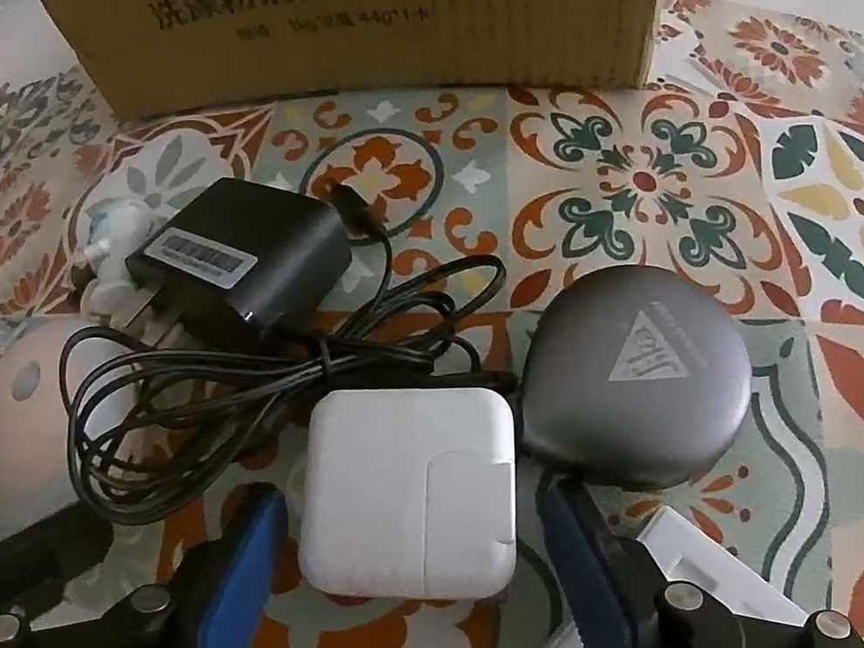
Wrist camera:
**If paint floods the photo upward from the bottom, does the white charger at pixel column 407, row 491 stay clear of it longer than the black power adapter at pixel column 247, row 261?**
no

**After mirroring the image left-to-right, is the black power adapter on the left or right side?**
right

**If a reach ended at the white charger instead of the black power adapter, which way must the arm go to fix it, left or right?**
left

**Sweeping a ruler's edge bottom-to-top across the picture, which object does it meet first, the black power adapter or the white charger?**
the white charger

